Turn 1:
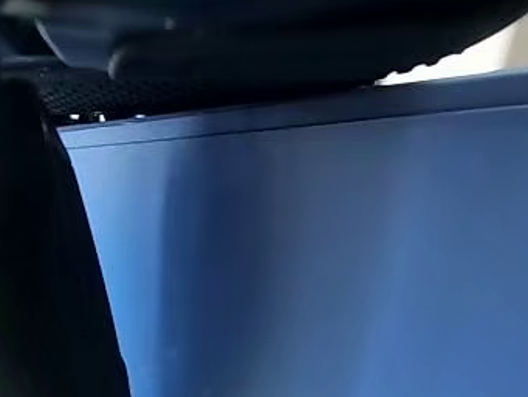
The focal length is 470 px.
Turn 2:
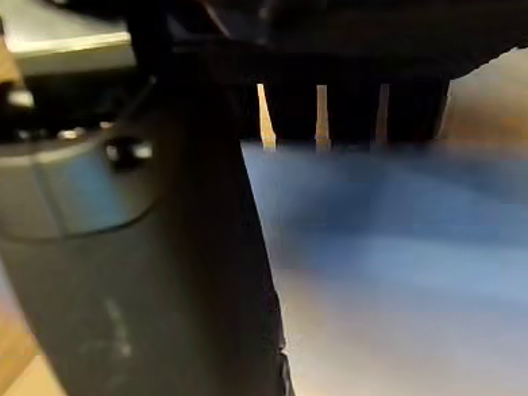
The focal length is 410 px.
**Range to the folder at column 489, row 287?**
It's about 7.5 cm away.

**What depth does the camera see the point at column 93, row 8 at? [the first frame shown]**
It's 4.8 cm away.

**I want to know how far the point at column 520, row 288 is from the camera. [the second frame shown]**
7.3 cm or so.

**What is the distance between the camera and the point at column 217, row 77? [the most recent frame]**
I'd say 8.2 cm.

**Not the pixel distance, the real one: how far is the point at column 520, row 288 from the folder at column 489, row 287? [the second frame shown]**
roughly 0.6 cm

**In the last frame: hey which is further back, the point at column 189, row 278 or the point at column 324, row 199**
The point at column 324, row 199 is further.

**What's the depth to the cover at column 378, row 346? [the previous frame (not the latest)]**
I'd estimate 8.7 cm.

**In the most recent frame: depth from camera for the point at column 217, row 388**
That's 6.5 cm.

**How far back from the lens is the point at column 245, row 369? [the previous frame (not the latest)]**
9.1 cm from the camera.

